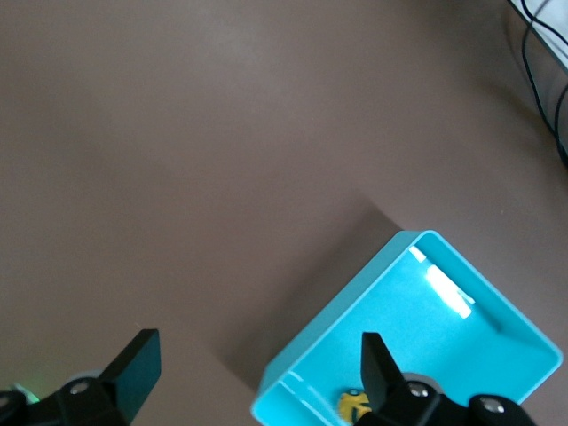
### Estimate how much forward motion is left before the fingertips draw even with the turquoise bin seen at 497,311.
284 mm forward.

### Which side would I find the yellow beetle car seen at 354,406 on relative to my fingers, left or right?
That's right.

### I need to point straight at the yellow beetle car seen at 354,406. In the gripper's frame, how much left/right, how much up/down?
Go 114 mm right and 258 mm down.

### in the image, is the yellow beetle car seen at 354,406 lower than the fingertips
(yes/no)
Yes.

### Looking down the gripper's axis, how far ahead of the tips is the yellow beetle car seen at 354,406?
The yellow beetle car seen at 354,406: 306 mm.

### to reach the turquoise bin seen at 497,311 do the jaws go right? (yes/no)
Yes.

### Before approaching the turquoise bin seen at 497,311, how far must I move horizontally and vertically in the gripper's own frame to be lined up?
Move the gripper 300 mm right and 105 mm down.

